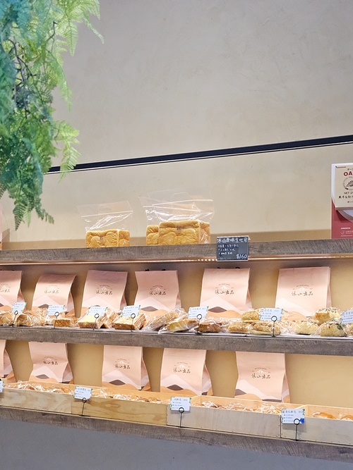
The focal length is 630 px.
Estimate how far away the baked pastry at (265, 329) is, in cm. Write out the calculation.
Endpoints: (250, 326), (280, 329)
Real size ≈ 12.6 cm
Apparent size = sqrt((280 - 250)^2 + (329 - 326)^2) = 30 px
Distance from the camera = focal length * real size / apparent size = 630 * 12.6 / 30 = 264.6 cm
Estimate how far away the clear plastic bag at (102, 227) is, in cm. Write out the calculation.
Endpoints: (79, 211), (133, 211)
Real size ≈ 23.1 cm
Apparent size = 133 - 79 = 54 px
Distance from the camera = focal length * real size / apparent size = 630 * 23.1 / 54 = 269.5 cm
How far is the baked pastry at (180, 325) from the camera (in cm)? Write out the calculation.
Endpoints: (161, 329), (198, 325)
Real size ≈ 15.9 cm
Apparent size = sqrt((198 - 161)^2 + (329 - 325)^2) = 37 px
Distance from the camera = focal length * real size / apparent size = 630 * 15.9 / 37 = 270.7 cm
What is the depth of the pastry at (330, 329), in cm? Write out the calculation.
Endpoints: (317, 331), (345, 331)
Real size ≈ 11.1 cm
Apparent size = 345 - 317 = 28 px
Distance from the camera = focal length * real size / apparent size = 630 * 11.1 / 28 = 249.8 cm
